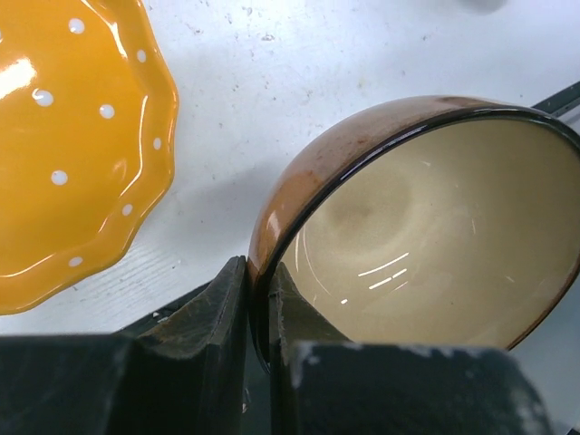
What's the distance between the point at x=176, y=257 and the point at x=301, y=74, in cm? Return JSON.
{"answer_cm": 17.7}
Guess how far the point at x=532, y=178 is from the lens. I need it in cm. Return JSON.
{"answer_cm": 14.6}
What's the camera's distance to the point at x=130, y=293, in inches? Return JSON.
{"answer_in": 10.8}
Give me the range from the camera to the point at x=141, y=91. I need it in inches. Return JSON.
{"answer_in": 8.6}
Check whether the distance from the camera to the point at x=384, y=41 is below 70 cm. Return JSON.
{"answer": true}
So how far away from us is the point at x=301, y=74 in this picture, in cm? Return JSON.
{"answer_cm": 32.3}
